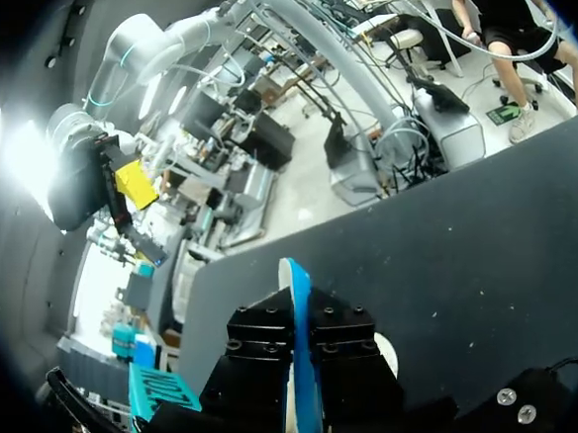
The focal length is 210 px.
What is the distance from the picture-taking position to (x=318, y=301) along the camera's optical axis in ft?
0.312

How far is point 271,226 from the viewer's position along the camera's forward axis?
1810 millimetres

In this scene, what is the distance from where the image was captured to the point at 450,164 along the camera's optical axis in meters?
0.700

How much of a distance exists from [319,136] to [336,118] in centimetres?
107.7

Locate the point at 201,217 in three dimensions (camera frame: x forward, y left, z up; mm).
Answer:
(2886, 1284, -23)

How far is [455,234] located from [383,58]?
8.692 ft

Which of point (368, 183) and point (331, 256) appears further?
point (368, 183)

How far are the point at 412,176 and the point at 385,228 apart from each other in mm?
834

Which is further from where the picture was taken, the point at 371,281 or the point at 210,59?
the point at 210,59

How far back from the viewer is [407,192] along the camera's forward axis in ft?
0.667

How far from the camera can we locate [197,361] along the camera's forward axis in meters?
0.375

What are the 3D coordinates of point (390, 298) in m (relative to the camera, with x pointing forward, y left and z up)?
(0.167, -0.093, -0.076)

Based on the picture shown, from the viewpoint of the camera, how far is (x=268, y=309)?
8.7cm

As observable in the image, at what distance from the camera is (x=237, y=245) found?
212.3 cm

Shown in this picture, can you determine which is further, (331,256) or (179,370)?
(179,370)

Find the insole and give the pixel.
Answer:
[300,299]

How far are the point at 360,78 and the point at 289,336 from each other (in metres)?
0.865

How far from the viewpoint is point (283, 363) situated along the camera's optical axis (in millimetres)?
63
